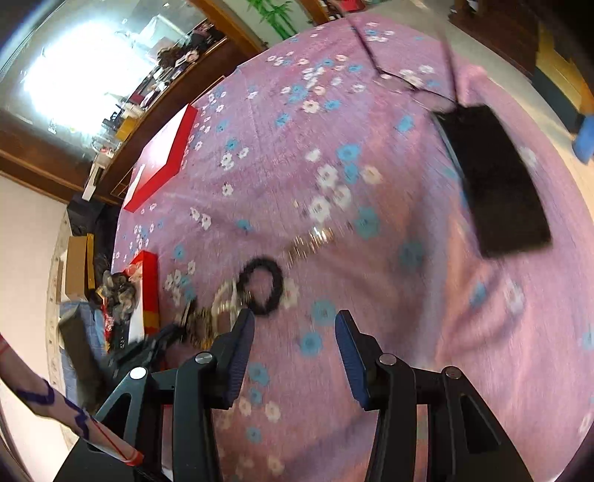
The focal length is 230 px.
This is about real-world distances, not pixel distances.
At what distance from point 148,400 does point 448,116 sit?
0.295m

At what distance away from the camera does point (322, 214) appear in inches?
8.32

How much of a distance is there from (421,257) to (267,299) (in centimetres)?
14.4

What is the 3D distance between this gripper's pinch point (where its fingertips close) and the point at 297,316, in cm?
7.1

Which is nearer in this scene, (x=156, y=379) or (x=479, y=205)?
(x=156, y=379)

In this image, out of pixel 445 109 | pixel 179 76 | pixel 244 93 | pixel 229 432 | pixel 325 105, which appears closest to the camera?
pixel 445 109

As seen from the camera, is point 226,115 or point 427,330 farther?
point 226,115

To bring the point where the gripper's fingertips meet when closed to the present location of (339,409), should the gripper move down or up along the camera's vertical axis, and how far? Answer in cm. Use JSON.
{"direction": "down", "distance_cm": 9.0}

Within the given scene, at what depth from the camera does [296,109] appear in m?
0.276

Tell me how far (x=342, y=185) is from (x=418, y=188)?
0.073 meters

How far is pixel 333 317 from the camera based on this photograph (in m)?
0.181

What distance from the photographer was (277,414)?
18.0 cm

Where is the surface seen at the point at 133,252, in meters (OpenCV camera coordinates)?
(-0.367, -0.008, 0.432)

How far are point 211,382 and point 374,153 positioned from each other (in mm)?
223

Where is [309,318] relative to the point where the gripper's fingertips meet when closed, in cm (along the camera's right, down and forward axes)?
(1.3, 1.7, 6.2)

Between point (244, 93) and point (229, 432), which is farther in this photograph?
point (244, 93)

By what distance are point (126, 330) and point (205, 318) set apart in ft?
0.838

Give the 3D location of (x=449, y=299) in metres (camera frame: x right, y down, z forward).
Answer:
(0.110, 0.030, 0.132)

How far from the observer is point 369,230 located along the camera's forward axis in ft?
0.605

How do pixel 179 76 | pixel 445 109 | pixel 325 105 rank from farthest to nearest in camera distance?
pixel 179 76, pixel 325 105, pixel 445 109

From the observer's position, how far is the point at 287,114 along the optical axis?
0.283 m

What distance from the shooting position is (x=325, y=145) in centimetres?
23.1

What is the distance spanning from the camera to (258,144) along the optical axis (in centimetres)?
29.3

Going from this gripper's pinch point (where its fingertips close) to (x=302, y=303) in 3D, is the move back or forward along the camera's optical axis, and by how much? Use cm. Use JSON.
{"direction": "forward", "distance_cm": 7.0}

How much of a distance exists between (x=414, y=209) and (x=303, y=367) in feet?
0.539

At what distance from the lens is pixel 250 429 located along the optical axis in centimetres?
18.7

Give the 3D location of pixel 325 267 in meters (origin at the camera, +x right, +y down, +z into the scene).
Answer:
(0.028, 0.010, 0.196)
